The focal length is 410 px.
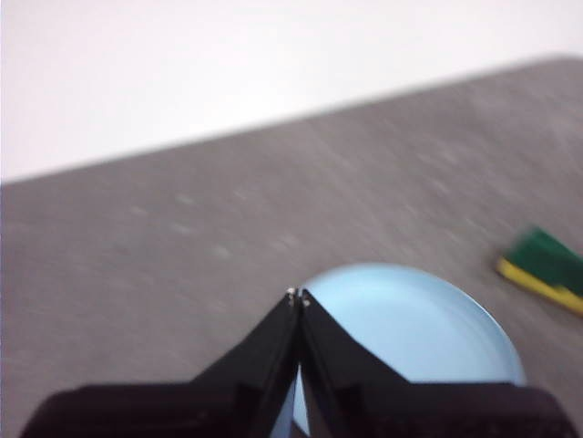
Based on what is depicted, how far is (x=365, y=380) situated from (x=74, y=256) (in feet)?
1.732

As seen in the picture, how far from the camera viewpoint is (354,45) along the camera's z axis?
770 millimetres

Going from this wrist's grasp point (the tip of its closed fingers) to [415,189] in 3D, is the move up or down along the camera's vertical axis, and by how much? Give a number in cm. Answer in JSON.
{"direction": "up", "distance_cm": 7.0}

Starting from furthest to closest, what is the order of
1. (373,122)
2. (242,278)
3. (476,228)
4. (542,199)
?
(373,122) → (542,199) → (476,228) → (242,278)

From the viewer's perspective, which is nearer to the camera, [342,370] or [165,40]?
[342,370]

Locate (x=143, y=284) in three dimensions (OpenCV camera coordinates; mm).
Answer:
(-175, 73, 469)

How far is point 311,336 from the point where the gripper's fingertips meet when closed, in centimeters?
3.4

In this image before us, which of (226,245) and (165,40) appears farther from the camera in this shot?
(165,40)

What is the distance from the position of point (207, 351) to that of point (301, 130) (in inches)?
19.28

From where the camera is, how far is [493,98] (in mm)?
834

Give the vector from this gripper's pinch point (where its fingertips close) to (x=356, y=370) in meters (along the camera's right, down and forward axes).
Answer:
(0.012, 0.003, -0.050)

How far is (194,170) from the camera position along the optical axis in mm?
679

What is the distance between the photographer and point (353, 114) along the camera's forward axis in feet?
2.655

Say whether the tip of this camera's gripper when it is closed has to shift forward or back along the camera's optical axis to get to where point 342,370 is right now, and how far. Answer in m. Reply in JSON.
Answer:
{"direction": "back", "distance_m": 0.050}

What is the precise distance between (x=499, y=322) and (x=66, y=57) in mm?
666

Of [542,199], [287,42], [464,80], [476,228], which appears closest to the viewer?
[476,228]

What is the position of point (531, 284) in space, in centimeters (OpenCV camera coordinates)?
(23.5, 6.5, 42.0)

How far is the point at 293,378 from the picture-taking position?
0.378 ft

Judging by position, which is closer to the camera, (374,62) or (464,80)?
(374,62)

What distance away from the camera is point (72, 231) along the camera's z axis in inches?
22.13

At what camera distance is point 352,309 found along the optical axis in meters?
0.413

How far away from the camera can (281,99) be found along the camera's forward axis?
77.1 centimetres

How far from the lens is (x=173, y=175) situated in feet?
2.197

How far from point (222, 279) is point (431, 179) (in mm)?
339

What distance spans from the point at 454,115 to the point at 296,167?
0.335 metres

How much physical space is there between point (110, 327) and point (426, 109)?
67.1 centimetres

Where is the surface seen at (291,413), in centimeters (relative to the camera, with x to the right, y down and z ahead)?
(-0.2, 5.5, 11.7)
